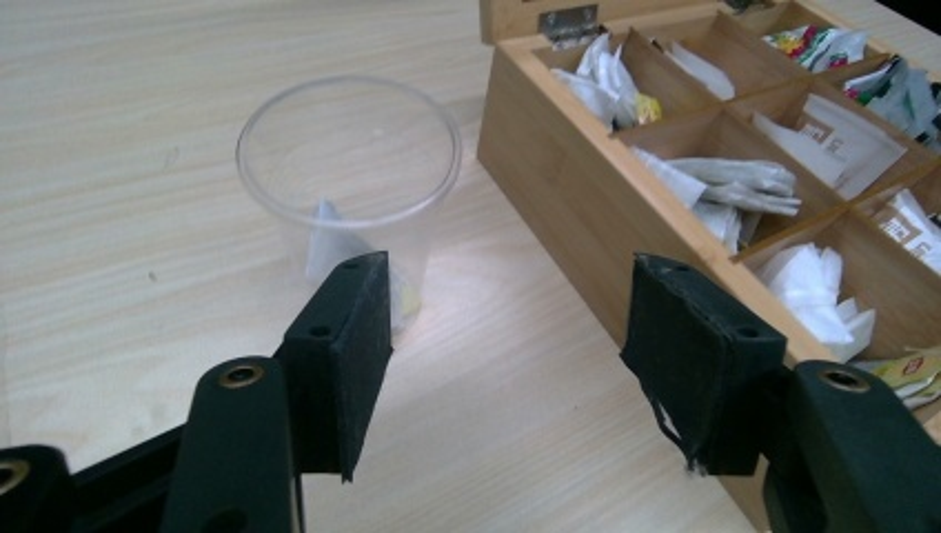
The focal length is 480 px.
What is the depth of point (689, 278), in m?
0.091
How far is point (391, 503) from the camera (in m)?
0.178
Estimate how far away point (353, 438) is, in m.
0.077
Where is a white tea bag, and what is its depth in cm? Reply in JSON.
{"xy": [334, 245], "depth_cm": 14.9}
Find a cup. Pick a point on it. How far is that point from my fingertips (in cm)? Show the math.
Where the fingertips would meet: pixel (511, 298), depth ≈ 11.4 cm
Cup: pixel (349, 185), depth ≈ 20.3 cm
Ahead = object depth - fingertip depth = 20.3 - 11.4 = 8.9 cm
Right of the fingertips ≈ -6.1 cm
Down from the fingertips ≈ -4.2 cm
Straight-line distance = sqrt(ahead^2 + right^2 + down^2) = sqrt(8.9^2 + (-6.1)^2 + (-4.2)^2) = 11.6 cm
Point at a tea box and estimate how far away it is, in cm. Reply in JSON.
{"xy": [578, 194], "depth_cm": 21.8}
